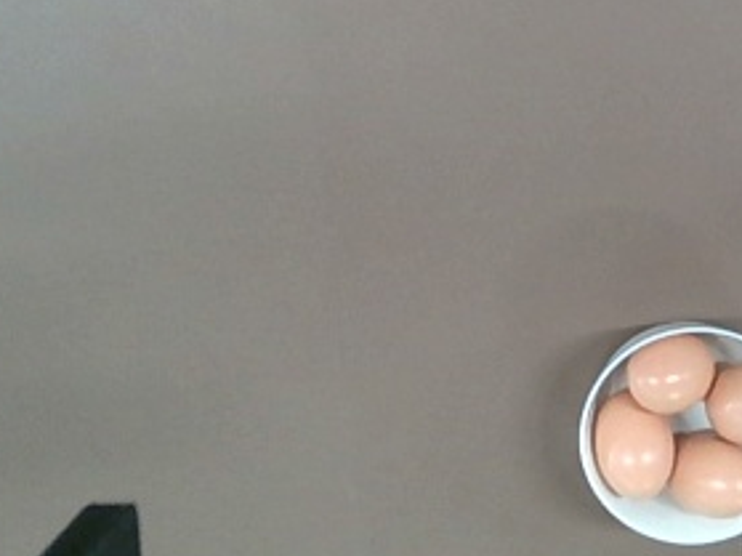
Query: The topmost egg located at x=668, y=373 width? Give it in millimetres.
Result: 45 millimetres.
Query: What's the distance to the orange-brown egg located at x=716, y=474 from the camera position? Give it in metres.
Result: 0.522 metres.
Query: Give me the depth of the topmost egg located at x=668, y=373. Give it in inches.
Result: 20.3 inches.
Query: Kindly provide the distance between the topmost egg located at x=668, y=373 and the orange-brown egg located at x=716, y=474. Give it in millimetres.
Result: 59 millimetres.
